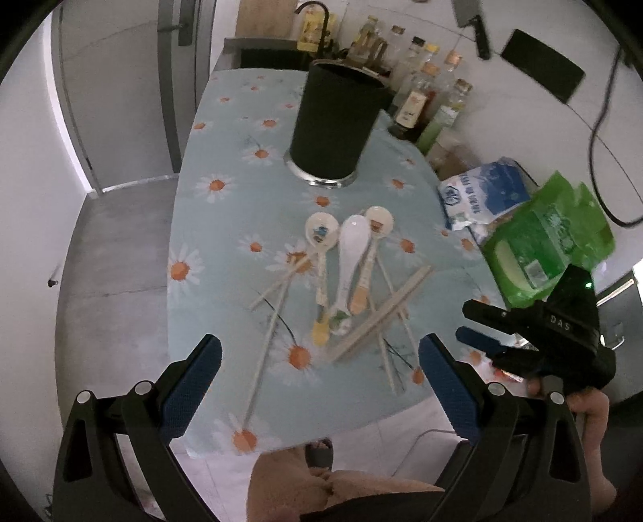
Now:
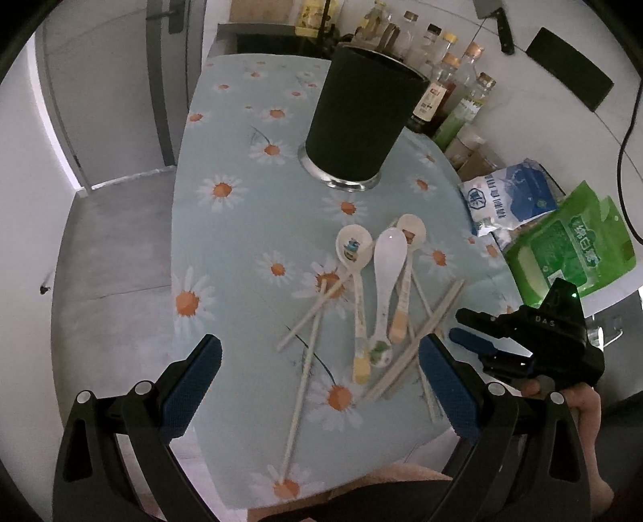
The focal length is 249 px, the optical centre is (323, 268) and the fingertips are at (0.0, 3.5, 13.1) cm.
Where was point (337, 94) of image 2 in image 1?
[311, 105]
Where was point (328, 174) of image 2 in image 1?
[309, 174]
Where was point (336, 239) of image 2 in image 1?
[305, 223]
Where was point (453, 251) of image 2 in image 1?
[422, 241]
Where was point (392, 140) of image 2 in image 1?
[363, 143]
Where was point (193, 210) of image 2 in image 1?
[191, 201]
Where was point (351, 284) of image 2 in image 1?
[316, 262]
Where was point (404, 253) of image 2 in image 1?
[367, 237]
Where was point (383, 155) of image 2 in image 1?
[356, 157]
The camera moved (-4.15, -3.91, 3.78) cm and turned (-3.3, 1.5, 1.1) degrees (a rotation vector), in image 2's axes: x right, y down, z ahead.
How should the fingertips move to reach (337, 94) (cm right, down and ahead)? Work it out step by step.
Same point in image 1: (311, 105)
Lens distortion: too large to triangulate
Depth ≈ 20.8 cm
Right of the camera ≈ 1.5 cm
Down from the camera ≈ -17.7 cm
From the fingertips = (right, down, depth) - fingertips = (1.5, -17.7, 20.8) - (0.0, 3.5, 13.1) = (1.5, -21.2, 7.7) cm
Between the fingers? no
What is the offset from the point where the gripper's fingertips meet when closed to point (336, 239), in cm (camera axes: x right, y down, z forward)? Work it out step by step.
Same point in image 1: (305, 223)
Lens distortion: small
Corrected for the turn = (305, 223) rotated by (3.3, -1.5, -1.1) degrees = (297, 208)
Disparity in x = 297 - 336 = -39 px
Pixels from centre = 297 - 323 = -26 px
Depth = (focal length * move right - pixels from centre * move ahead) / disparity = (249 * (-4.15) - (-26) * 3.78) / (-39) = (-1033.35 - (-98.28)) / (-39) = -935.07 / (-39) = 24.0 cm
Right of the camera = (x - centre x) * depth / focal length = (336 - 323) * 24.0 / 249 = 1.3 cm
Down from the camera = (y - centre y) * depth / focal length = (239 - 268) * 24.0 / 249 = -2.8 cm
From the fingertips = (right, down, depth) - fingertips = (1.3, -2.8, 24.0) - (0.0, 3.5, 13.1) = (1.3, -6.3, 10.9) cm
Between the fingers? no
